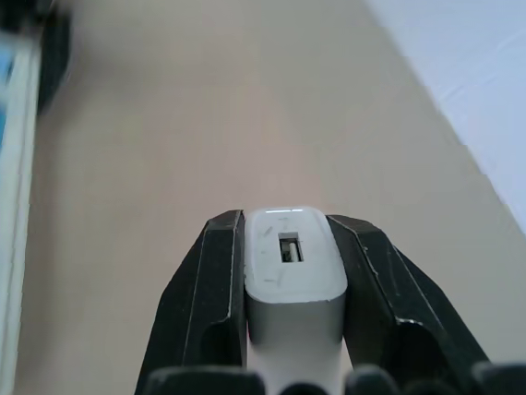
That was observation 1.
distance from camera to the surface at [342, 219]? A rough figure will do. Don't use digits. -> Nine centimetres.
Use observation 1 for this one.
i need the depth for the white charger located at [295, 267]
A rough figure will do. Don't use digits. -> Eight centimetres.
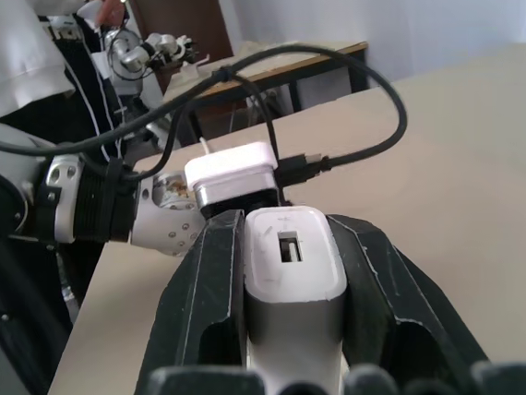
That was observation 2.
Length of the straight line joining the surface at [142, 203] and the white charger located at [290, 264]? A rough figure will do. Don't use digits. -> Twenty-one centimetres.
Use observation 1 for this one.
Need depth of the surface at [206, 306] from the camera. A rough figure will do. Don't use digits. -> Six centimetres.
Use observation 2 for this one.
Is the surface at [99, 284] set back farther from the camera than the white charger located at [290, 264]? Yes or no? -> Yes.
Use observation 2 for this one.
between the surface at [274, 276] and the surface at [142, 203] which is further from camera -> The surface at [142, 203].
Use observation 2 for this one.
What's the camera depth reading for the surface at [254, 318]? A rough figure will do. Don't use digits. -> Eight centimetres.
